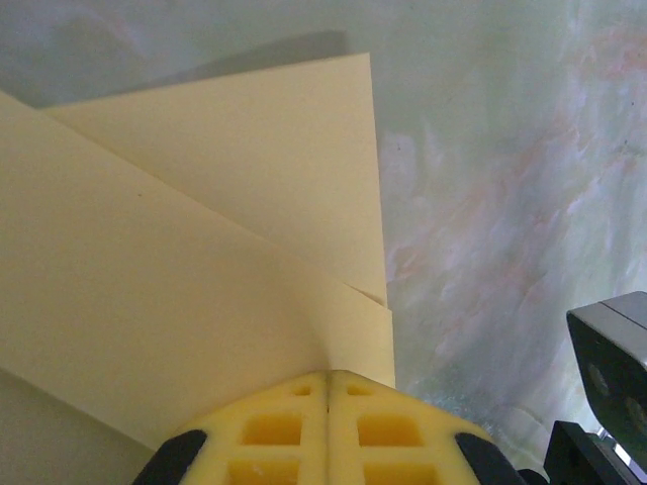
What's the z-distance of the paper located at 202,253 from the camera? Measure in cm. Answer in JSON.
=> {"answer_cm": 6.5}
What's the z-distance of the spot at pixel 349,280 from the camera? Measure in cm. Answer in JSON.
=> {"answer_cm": 9.0}
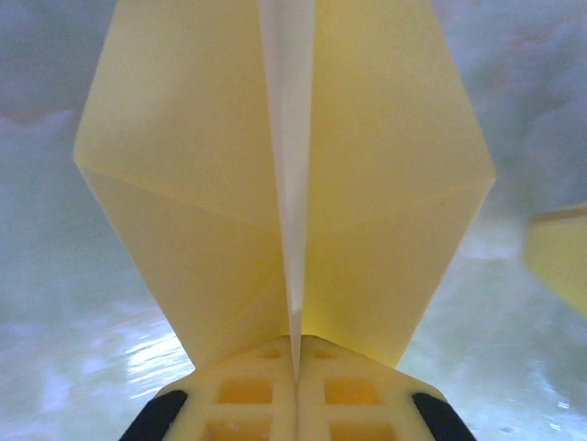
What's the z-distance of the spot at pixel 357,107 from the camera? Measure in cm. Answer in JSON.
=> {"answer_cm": 8.0}
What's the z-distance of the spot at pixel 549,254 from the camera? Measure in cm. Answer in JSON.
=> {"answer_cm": 10.8}
